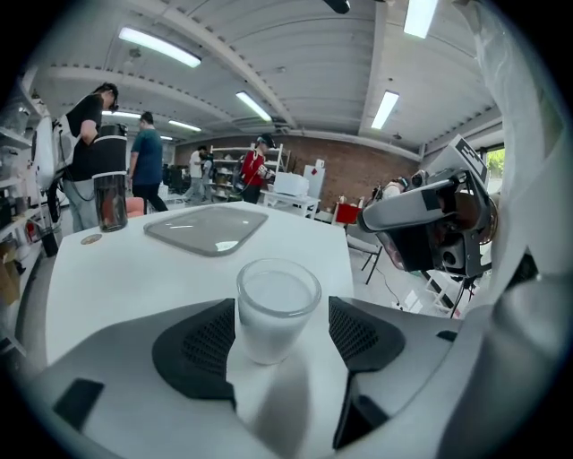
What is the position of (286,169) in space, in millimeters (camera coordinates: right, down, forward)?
(3, -1955, 4097)

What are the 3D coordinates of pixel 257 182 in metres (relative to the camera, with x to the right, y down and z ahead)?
(-0.371, -0.634, 1.683)

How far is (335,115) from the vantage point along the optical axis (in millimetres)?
2623

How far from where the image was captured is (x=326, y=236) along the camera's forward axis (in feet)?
1.54

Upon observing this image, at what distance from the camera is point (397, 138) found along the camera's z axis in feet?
6.64

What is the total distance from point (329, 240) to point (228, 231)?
30.7 cm

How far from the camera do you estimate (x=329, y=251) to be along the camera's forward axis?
1.164ft

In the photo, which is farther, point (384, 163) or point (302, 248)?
point (384, 163)

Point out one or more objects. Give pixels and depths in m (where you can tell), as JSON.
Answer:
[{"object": "cup", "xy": [276, 305]}, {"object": "tray", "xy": [208, 228], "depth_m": 0.330}]

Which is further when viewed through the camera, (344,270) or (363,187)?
(363,187)

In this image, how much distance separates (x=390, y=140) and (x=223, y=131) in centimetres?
587.9

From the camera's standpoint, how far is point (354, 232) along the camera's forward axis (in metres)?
1.40

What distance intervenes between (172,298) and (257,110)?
367.4 cm

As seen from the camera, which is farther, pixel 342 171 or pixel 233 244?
pixel 342 171

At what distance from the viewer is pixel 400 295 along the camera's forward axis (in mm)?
1304

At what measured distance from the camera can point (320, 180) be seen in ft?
11.33

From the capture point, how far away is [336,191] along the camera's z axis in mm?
3819

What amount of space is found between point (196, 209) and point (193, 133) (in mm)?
6893
